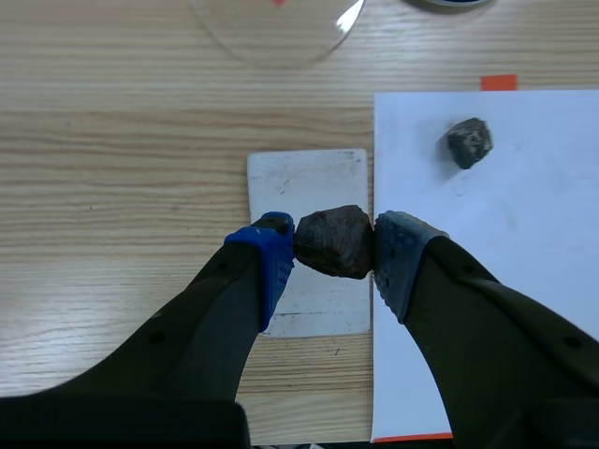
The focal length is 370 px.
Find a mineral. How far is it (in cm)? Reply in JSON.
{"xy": [335, 239], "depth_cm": 13.2}
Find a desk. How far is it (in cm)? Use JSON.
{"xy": [113, 188], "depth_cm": 20.3}
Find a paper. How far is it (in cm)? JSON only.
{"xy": [524, 188], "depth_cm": 20.7}
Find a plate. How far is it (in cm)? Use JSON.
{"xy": [306, 182], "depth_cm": 19.2}
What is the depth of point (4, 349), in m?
0.21
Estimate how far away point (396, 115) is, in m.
0.20
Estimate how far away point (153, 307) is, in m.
0.21
